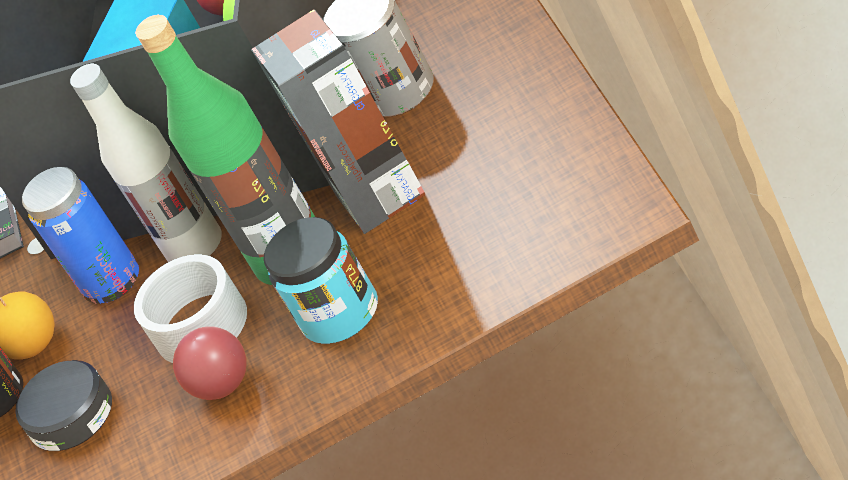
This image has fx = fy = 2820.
From where this photo was taken, how far away is the bottle @ (x=147, y=171) in m? A rough figure will do. Format: JSON -> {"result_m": 2.6}
Need the farther of the point at (x=420, y=442) and the can @ (x=382, y=52) from the camera. Format: JSON -> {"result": "point at (x=420, y=442)"}
For this image, determine the depth of the box @ (x=338, y=120). Give it in m. A rough figure will do. Format: JSON -> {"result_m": 2.5}
I'd like to know the distance between the bottle @ (x=147, y=171) and the jar @ (x=80, y=235). Give it in m. A rough figure will do. Format: JSON -> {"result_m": 0.1}
How far off is the can @ (x=382, y=52) from the point at (x=353, y=287) in m? A rough figure will do. Format: JSON -> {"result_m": 0.3}
Distance of the jar @ (x=80, y=235) from the lens in m? A rough figure will do. Format: JSON -> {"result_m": 2.6}
how about the point at (x=437, y=43), is it farther than 7m from the camera
Format: JSON -> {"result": false}
